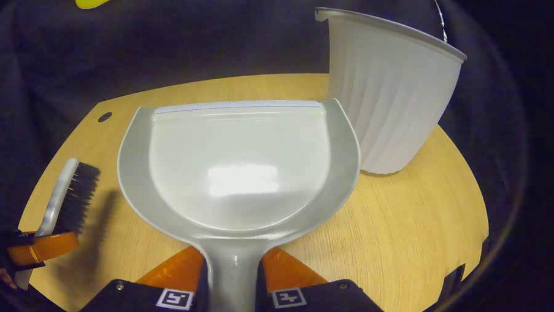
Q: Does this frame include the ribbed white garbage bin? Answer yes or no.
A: Yes
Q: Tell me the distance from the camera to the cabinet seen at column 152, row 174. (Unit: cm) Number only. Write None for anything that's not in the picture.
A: None
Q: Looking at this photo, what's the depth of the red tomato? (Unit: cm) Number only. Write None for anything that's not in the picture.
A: None
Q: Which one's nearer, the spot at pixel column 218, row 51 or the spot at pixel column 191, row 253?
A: spot at pixel column 191, row 253
